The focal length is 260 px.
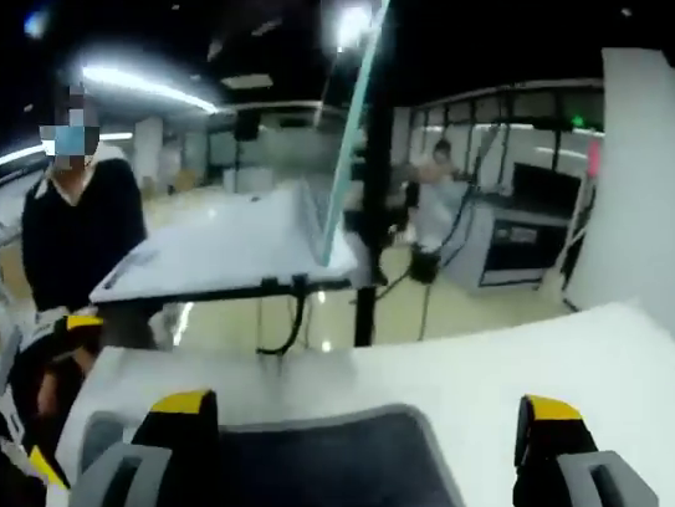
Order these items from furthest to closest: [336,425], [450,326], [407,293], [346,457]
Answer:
[407,293]
[450,326]
[336,425]
[346,457]

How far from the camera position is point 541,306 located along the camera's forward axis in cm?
189.7

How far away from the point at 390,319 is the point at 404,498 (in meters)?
1.682

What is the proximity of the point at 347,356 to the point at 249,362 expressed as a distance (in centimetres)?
11.7

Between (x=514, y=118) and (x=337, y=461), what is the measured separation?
4.492m

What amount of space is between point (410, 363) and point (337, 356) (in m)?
0.088

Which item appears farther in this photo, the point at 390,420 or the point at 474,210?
the point at 474,210

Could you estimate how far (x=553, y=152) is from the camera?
96.48 inches

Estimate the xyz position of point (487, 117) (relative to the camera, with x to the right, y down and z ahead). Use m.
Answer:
(2.454, -2.379, 3.492)

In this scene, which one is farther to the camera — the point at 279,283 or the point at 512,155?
the point at 512,155

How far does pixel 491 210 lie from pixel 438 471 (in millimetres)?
1918

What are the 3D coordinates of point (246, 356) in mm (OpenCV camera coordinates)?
(-110, 120, 285)

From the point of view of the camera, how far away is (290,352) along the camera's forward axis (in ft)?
0.974

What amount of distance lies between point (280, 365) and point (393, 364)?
0.131 meters

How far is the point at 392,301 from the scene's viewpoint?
1964 millimetres

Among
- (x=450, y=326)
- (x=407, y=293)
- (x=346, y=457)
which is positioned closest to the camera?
(x=346, y=457)

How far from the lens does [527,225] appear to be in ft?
5.802

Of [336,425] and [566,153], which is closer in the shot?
[336,425]

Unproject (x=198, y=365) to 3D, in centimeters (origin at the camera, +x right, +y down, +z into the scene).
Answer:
(-16.7, 12.7, 25.9)

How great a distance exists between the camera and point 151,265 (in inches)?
9.06

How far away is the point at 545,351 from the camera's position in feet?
0.919

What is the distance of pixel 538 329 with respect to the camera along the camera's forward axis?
32.8 centimetres

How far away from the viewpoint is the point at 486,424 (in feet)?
0.624
